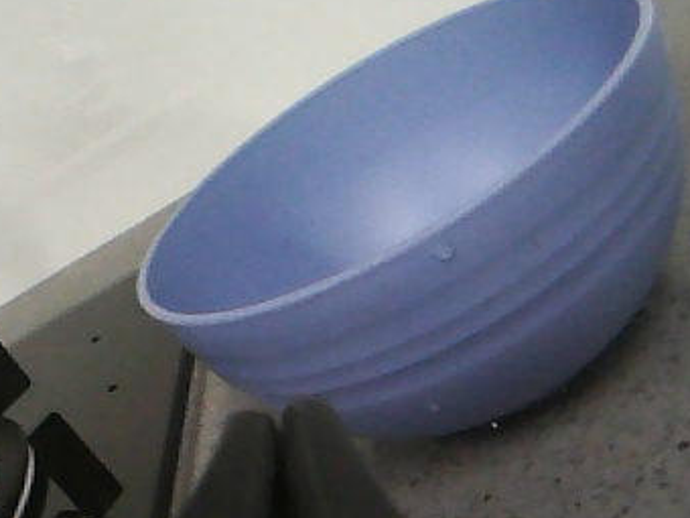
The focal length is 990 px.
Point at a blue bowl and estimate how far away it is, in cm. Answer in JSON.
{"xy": [421, 250], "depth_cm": 19.1}
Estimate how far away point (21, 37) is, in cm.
58.0
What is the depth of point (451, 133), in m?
0.33
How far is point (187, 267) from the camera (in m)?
0.29
